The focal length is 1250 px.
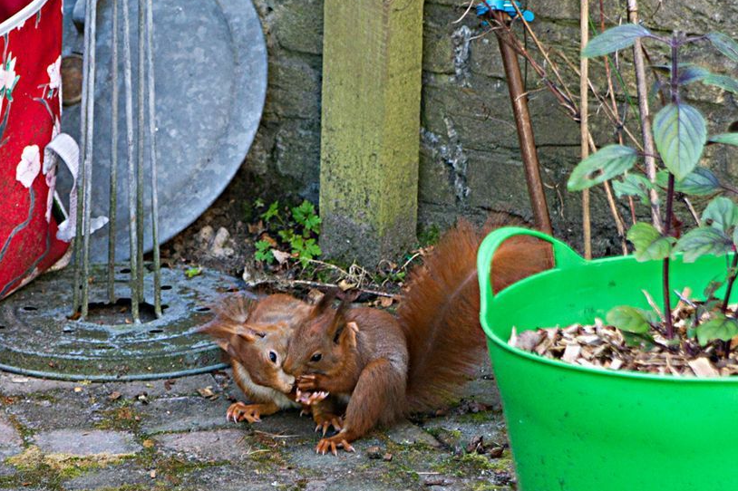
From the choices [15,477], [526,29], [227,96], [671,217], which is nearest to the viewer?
[671,217]

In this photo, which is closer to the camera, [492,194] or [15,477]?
[15,477]

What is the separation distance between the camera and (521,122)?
12.2 feet

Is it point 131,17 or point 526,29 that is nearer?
point 526,29

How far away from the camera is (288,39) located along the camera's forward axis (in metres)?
4.45

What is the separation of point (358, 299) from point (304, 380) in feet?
3.17

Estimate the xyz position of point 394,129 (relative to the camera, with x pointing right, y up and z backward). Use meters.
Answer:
(0.09, 0.38, -4.13)

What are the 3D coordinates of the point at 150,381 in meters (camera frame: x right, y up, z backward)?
(-0.63, -0.40, -3.64)

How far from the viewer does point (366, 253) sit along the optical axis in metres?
4.26

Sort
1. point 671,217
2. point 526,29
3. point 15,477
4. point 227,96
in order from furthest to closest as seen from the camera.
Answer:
point 227,96 > point 526,29 > point 15,477 > point 671,217

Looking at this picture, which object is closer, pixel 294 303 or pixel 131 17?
pixel 294 303

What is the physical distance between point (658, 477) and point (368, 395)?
125cm

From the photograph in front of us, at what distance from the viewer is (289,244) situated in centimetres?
447

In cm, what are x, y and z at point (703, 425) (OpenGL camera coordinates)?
(53, -28, -196)

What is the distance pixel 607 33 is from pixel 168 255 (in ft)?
8.86

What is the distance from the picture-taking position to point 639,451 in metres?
2.02

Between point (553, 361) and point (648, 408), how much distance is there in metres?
0.17

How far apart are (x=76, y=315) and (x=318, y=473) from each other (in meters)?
1.19

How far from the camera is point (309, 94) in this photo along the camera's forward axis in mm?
4478

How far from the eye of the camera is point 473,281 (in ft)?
10.4

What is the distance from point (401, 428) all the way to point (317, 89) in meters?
1.56

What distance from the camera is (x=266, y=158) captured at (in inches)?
182

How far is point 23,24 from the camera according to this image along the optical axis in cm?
373
